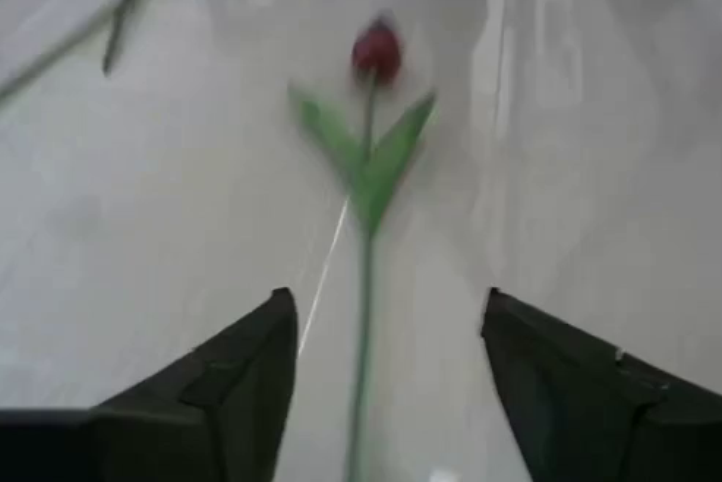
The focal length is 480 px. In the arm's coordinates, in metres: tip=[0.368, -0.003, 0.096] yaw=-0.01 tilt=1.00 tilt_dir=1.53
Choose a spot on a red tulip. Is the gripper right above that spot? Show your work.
Red tulip: at (375, 50)
Spot straight below the gripper: (365, 429)
Offset right in the image ≈ 0.010 m
Offset up in the image ≈ 0.217 m
Image right, in the arm's axes = (cos(yaw), sin(yaw)) = (cos(-0.01), sin(-0.01)) = (1.000, -0.010)
Image up, in the arm's axes = (-sin(yaw), cos(yaw)) = (0.010, 1.000)
Move = offset right × image right + offset up × image up = 0.010 × (1.000, -0.010) + 0.217 × (0.010, 1.000) = (0.012, 0.217) m
Target = tip + move = (0.368, -0.003) + (0.012, 0.217) = (0.380, 0.214) m
Length of the move = √(0.012² + 0.217²) = 0.217 m
Lined up (within 0.02 m)? 0.217 ≥ 0.02, so no
